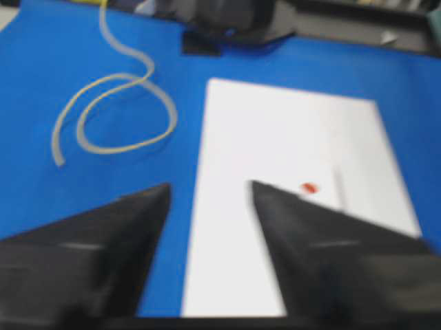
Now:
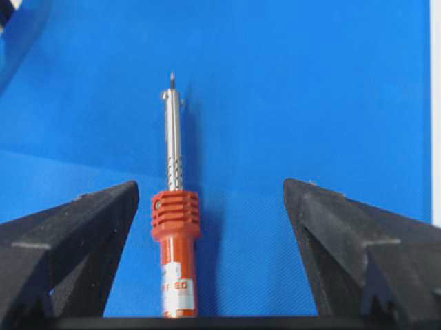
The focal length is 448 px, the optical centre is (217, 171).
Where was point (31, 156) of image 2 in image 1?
out of view
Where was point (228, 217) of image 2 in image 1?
out of view
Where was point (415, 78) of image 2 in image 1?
[177, 252]
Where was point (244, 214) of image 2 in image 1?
out of view
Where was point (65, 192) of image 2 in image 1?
out of view
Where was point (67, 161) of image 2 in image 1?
out of view
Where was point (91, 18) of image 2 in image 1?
out of view
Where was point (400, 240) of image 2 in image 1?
on the gripper
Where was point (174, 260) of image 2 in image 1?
out of view
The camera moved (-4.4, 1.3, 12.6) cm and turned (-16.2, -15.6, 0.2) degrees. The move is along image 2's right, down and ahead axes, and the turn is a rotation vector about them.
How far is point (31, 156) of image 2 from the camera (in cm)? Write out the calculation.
Same point in image 1: out of view, so can't triangulate
Estimated depth ≈ 25.7 cm
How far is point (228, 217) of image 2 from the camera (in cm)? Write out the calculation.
Same point in image 1: out of view, so can't triangulate
Estimated depth ≈ 22.6 cm
